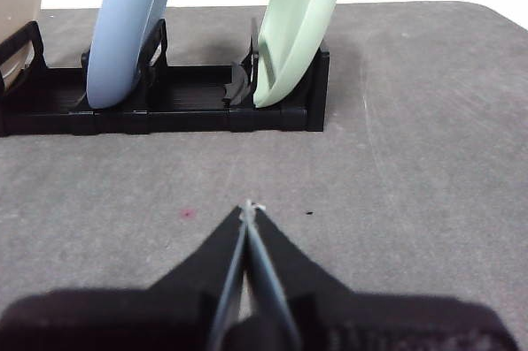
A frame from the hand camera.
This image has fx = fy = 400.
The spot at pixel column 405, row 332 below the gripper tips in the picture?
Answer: Yes.
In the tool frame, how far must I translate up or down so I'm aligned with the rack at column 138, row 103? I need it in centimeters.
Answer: Shift 3.2 cm down.
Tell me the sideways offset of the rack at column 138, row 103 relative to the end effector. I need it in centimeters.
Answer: 10.4 cm left, approximately.
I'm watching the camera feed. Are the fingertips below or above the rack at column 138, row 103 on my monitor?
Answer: The fingertips appear below the rack at column 138, row 103 in the image.
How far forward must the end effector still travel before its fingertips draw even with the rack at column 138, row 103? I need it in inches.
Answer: 9.6 in forward.
